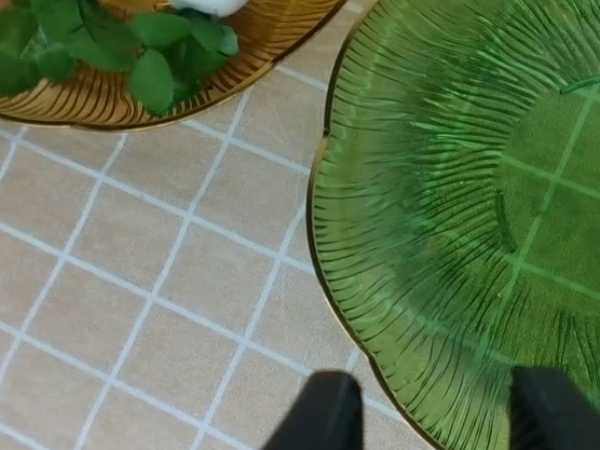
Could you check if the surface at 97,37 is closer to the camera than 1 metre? yes
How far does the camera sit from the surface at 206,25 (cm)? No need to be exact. 43
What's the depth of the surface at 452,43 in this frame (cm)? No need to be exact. 41
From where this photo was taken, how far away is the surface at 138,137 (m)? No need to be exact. 0.45
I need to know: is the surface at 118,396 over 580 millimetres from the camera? no
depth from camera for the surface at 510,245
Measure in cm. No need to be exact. 40
